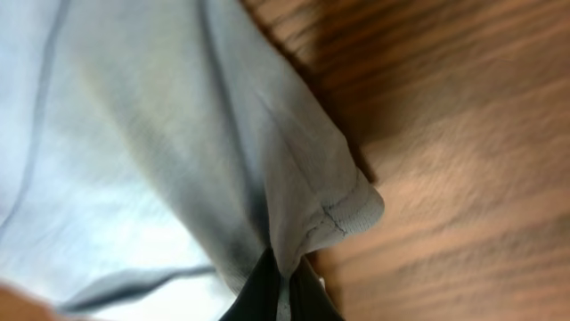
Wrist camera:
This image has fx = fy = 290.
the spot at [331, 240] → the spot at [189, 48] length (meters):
0.075
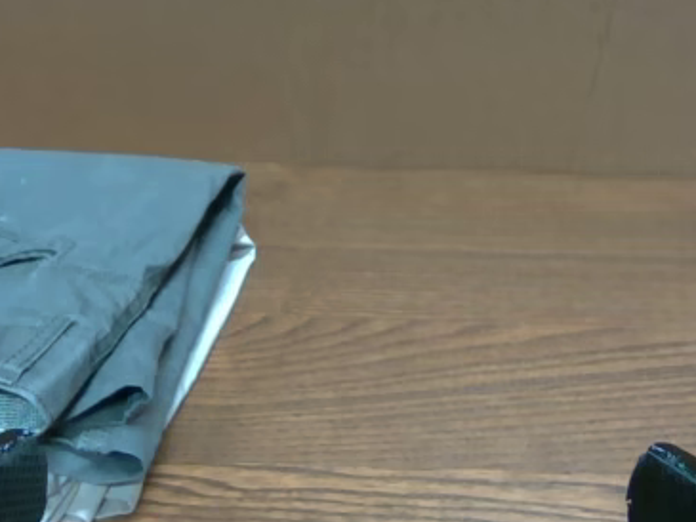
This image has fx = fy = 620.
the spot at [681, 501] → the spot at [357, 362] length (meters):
0.287
